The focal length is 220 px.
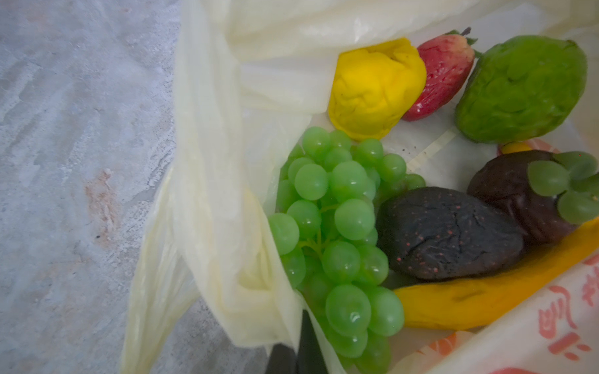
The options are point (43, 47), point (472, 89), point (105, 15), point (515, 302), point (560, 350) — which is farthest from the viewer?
point (105, 15)

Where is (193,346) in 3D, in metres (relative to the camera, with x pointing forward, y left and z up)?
(0.134, 0.064, -0.091)

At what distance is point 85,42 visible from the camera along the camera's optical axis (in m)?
0.218

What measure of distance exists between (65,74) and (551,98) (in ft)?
1.254

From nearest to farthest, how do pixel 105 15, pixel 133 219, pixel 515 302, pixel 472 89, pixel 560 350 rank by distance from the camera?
pixel 560 350
pixel 515 302
pixel 133 219
pixel 472 89
pixel 105 15

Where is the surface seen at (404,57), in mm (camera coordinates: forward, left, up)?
(149, -70, 80)

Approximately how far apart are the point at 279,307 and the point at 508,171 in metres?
0.169

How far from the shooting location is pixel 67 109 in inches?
7.47

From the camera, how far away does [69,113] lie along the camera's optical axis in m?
0.188

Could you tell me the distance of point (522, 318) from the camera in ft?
0.331

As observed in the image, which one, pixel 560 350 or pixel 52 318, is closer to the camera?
pixel 560 350

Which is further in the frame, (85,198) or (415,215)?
(85,198)

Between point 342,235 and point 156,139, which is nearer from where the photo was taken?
point 342,235

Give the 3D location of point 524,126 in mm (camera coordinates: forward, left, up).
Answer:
(160, -162, 40)

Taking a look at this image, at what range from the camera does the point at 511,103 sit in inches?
6.13

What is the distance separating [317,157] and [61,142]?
0.676ft

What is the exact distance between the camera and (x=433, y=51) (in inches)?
7.17

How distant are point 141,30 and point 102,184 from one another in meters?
0.159

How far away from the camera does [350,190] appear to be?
110mm

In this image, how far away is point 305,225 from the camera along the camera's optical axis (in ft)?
0.365

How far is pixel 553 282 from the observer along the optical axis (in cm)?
11.1

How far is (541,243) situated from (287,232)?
15.5 centimetres

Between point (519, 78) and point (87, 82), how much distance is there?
343 millimetres
